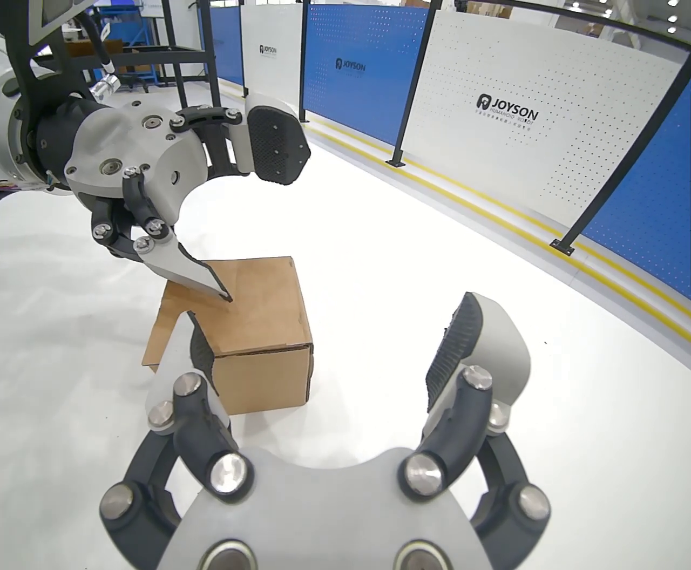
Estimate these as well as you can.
depth reading for the spot at (257, 55) - 302.1 cm.
real distance the spot at (257, 55) to the carton located at (258, 303) - 413.0 cm.
the spot at (498, 419) depth value - 7.0 cm.
distance from camera to the spot at (194, 39) - 335.6 cm.
real distance the spot at (289, 82) to the spot at (385, 40) - 136.4 cm.
distance from camera to the carton located at (258, 303) - 15.6 cm.
the spot at (436, 447) z distance from camera - 6.0 cm.
depth of the spot at (385, 40) - 191.8 cm.
